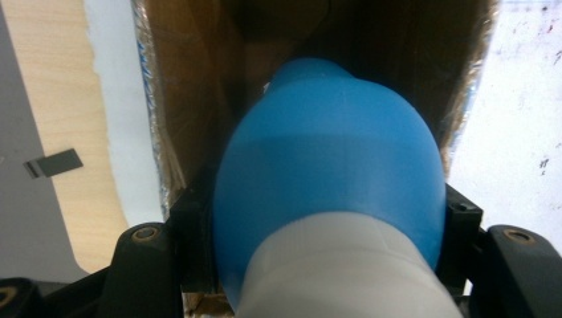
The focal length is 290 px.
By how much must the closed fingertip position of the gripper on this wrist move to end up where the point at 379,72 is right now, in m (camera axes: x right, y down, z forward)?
(0.048, -0.059, 0.055)

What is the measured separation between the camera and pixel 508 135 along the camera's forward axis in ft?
0.86

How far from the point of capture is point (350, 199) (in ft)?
0.21

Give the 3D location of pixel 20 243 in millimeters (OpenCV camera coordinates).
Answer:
(-313, 101, 343)

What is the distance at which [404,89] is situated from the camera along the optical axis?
131 millimetres

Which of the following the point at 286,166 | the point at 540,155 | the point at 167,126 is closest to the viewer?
the point at 286,166

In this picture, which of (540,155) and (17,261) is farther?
(17,261)

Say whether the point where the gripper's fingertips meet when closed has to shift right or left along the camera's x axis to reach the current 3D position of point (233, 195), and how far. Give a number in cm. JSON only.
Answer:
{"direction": "left", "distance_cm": 2.1}

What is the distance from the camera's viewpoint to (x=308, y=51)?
0.780 ft

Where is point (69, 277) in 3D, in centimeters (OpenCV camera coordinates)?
(-26.5, 14.8, 35.7)

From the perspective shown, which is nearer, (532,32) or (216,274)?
(216,274)

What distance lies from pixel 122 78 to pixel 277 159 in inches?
9.87

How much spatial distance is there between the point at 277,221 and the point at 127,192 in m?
0.29

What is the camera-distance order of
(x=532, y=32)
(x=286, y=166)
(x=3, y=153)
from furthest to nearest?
(x=3, y=153)
(x=532, y=32)
(x=286, y=166)

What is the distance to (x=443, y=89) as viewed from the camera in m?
0.10

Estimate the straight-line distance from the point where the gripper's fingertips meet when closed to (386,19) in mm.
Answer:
109

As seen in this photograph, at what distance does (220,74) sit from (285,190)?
4.59 inches

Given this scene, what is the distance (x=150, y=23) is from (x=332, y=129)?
2.56 inches

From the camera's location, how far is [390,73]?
150 millimetres

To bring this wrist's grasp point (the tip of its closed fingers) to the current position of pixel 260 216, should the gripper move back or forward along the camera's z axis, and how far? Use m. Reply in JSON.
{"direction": "back", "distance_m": 0.046}

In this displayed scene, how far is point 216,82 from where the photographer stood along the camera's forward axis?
0.509 feet

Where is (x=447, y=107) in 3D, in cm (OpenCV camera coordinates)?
(5.5, -1.7, 9.4)

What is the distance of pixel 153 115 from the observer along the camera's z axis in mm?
95

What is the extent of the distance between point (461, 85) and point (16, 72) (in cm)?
36.0

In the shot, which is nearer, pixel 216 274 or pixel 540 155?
pixel 216 274

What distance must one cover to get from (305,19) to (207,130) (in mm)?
144

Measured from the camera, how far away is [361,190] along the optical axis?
2.55 inches
